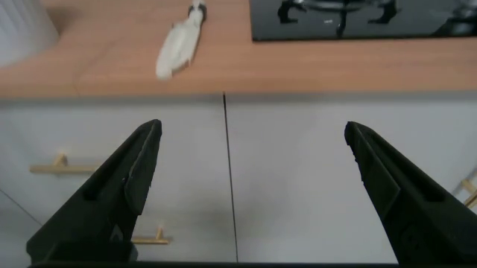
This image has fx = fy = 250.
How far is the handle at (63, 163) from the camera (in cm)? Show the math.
True span ≈ 2.7 cm
Endpoints: (63, 154), (63, 173)
Apparent span = 173 - 154 = 19 px
Distance = focal length × true span / apparent span = 250 × 2.7 / 19 = 35.5 cm
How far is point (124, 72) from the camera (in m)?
0.243
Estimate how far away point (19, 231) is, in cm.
51.9
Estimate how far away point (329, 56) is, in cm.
26.7
